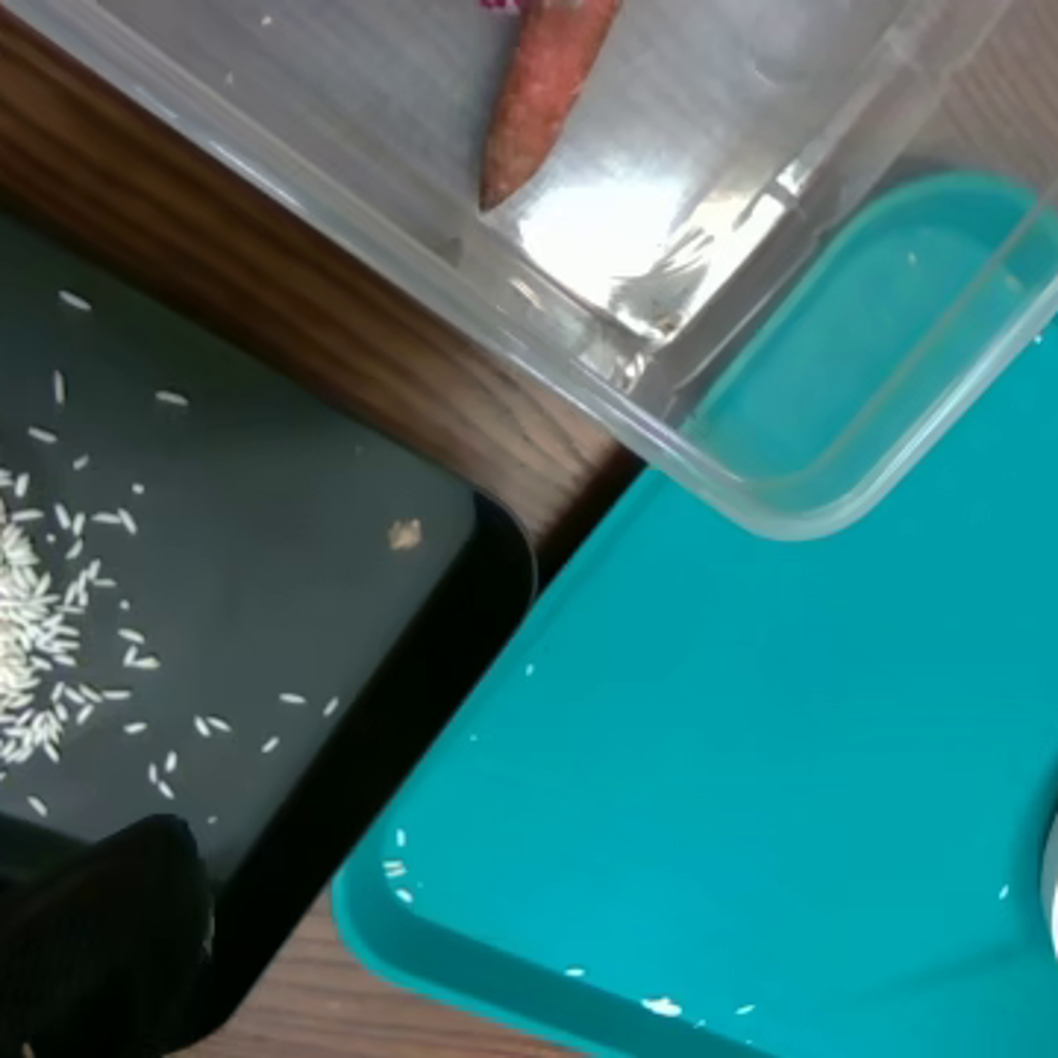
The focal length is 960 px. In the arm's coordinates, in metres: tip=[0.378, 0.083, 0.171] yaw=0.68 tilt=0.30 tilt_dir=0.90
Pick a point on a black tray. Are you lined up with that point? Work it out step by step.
Black tray: pixel (286, 603)
Going straight down, the gripper lands at: (468, 412)
Error right in the picture: about -0.052 m
Error up in the picture: about -0.050 m
Picture right, in the arm's axes = (cos(yaw), sin(yaw)) = (cos(0.68), sin(0.68)) = (0.778, 0.629)
Picture up, in the arm's axes = (-sin(yaw), cos(yaw)) = (-0.629, 0.778)
Move = error right * picture right + error up * picture up = -0.052 * (0.778, 0.629) + (-0.050) * (-0.629, 0.778) = (-0.009, -0.072) m
Target = tip + move = (0.378, 0.083) + (-0.009, -0.072) = (0.369, 0.011) m
Length of the move = sqrt((-0.009)^2 + (-0.072)^2) = 0.073 m
Lined up (within 0.02 m)? 0.073 >= 0.02, so no
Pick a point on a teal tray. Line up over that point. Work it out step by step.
Teal tray: pixel (697, 862)
Going straight down, the gripper lands at: (468, 412)
Error right in the picture: about 0.068 m
Error up in the picture: about -0.167 m
Picture right, in the arm's axes = (cos(yaw), sin(yaw)) = (cos(0.68), sin(0.68)) = (0.778, 0.629)
Picture up, in the arm's axes = (-sin(yaw), cos(yaw)) = (-0.629, 0.778)
Move = error right * picture right + error up * picture up = 0.068 * (0.778, 0.629) + (-0.167) * (-0.629, 0.778) = (0.158, -0.087) m
Target = tip + move = (0.378, 0.083) + (0.158, -0.087) = (0.536, -0.004) m
Length of the move = sqrt(0.158^2 + (-0.087)^2) = 0.180 m
Lined up already (within 0.02 m)? 0.180 >= 0.02, so no
